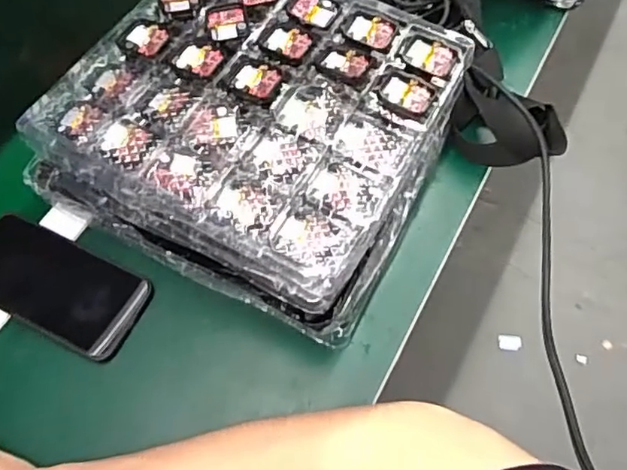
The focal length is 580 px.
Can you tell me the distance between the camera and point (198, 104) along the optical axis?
1.516 feet

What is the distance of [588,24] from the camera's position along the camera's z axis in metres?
1.666

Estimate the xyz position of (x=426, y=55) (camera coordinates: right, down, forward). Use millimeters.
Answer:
(94, -152, 485)

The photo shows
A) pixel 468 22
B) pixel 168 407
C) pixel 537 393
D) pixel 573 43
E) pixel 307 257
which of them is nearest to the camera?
pixel 307 257

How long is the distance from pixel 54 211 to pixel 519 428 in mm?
921

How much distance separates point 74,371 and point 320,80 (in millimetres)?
308

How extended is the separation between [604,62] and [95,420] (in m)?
1.566

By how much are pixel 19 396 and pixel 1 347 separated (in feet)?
0.155

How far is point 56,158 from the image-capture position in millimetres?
471

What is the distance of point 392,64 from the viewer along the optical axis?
0.478 meters

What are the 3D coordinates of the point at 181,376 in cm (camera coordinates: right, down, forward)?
(-10.8, 11.5, 46.7)

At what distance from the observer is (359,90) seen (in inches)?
18.27

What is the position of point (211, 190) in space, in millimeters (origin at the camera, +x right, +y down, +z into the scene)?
(-77, -34, 424)

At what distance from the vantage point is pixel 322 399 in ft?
1.500

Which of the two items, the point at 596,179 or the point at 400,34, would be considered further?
the point at 596,179

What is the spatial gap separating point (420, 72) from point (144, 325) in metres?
0.312

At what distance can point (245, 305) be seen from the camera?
488 millimetres

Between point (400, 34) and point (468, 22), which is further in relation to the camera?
point (468, 22)

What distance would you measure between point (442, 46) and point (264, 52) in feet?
0.495

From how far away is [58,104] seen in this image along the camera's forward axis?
0.463 m

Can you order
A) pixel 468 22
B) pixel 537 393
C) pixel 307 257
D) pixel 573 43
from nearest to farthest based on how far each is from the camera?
pixel 307 257, pixel 468 22, pixel 537 393, pixel 573 43

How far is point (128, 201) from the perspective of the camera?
0.451 metres

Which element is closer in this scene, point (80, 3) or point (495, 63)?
point (495, 63)
